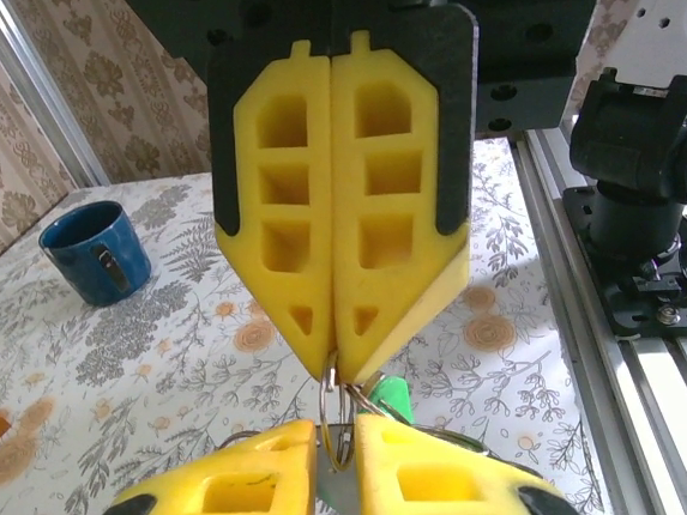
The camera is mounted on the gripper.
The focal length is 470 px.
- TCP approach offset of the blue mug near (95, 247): 35.2 centimetres
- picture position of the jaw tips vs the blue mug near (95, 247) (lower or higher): lower
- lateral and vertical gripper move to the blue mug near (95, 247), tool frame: 23.2 centimetres left / 10.9 centimetres down
